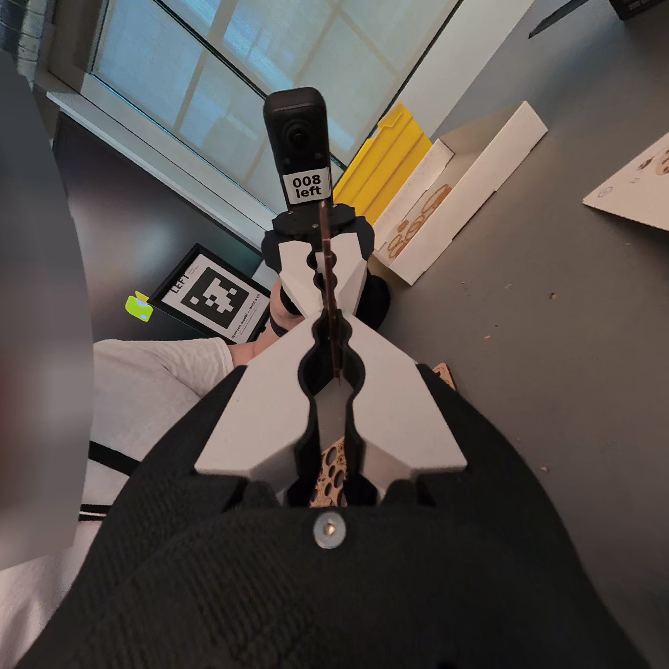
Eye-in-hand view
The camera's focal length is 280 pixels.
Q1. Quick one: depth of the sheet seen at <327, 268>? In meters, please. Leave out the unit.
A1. 0.122

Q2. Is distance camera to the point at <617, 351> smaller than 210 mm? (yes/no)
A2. Yes.

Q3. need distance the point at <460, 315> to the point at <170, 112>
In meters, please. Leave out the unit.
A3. 3.205

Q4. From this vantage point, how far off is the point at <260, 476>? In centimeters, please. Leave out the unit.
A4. 6.4

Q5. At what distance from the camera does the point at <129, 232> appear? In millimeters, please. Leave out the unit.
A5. 1355

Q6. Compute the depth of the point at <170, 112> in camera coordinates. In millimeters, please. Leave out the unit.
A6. 2362

